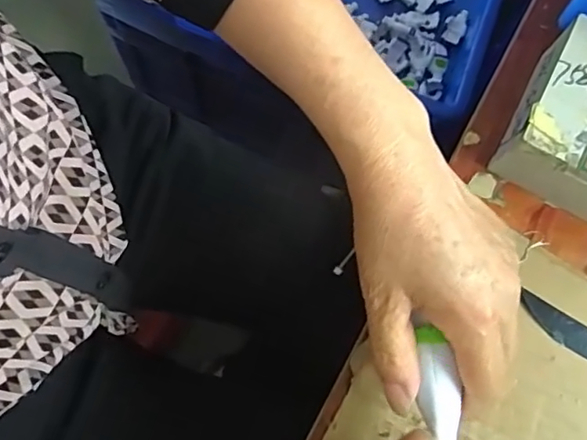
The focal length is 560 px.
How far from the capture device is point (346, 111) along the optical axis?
248 millimetres

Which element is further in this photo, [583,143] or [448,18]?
[448,18]

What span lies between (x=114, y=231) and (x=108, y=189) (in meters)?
0.03

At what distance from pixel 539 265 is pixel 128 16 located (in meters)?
0.72

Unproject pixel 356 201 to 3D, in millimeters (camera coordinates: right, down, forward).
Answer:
(29, -9, 261)

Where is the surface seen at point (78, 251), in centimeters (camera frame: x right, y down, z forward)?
(-13.2, 1.9, 34.6)

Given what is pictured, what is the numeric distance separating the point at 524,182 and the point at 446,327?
14.4cm

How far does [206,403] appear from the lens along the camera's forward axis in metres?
0.43

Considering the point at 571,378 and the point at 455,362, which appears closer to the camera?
the point at 455,362

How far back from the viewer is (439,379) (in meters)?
0.26

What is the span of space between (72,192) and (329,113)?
171 mm

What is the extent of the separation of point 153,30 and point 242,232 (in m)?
0.50

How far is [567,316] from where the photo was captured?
0.33 meters

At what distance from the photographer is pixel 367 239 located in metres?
0.26

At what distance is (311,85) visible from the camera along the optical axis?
0.26 m

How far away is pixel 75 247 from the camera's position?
0.34 meters

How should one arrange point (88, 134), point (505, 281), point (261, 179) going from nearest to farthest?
point (505, 281)
point (88, 134)
point (261, 179)

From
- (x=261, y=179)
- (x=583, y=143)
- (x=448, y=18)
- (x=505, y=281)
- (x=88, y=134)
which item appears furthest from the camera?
(x=448, y=18)

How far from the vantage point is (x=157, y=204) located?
404 millimetres

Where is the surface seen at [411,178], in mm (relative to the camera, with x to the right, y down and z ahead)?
(52, -18, 250)

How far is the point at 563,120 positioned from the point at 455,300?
0.14 m

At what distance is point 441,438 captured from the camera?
25.5 centimetres
